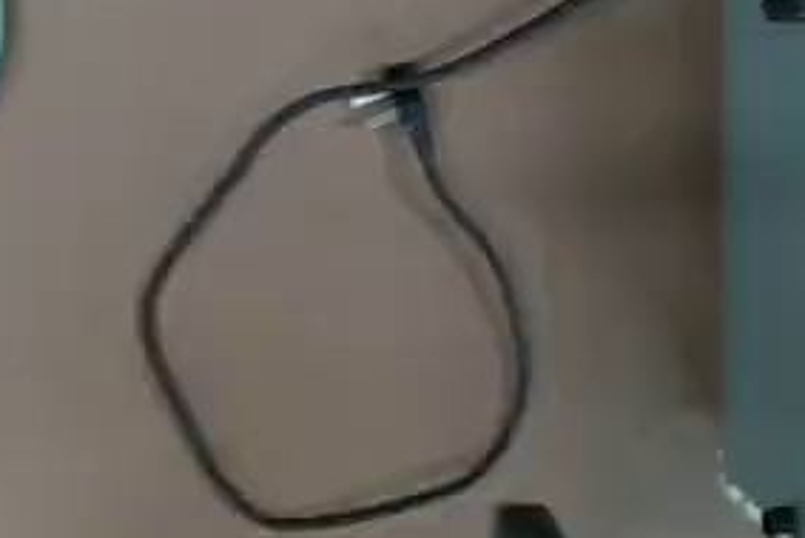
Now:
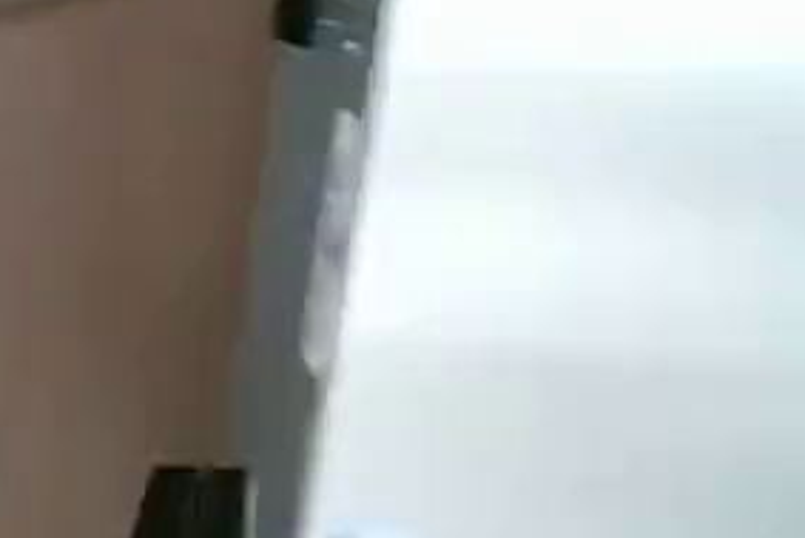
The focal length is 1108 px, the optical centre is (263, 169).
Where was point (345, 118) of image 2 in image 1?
out of view
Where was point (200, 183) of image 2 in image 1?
[667, 137]
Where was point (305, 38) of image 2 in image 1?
[800, 16]
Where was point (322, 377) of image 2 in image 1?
out of view
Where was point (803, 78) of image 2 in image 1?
out of view
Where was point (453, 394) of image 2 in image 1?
out of view
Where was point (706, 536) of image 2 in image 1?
out of view
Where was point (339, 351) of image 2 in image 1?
out of view
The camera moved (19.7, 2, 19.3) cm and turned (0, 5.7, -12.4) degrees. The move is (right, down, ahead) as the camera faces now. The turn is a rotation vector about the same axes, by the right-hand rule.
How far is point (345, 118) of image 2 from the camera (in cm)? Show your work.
In image 1: out of view, so can't triangulate
Depth by eye: about 28.9 cm
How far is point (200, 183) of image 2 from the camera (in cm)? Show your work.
In image 1: (667, 137)
Lens distortion: small
Without the rotation = (667, 137) rotated by (0, -5.7, 12.4) degrees = (544, 211)
Parallax in x = 544 - 200 = 344 px
Pixels from centre = 544 - 263 = 281 px
Depth = (focal length * move right - pixels from centre * move ahead) / parallax = (1108 * 19.7 - 281 * 19.3) / 344 = (21827.6 - 5423.3) / 344 = 16404.3 / 344 = 47.7 cm
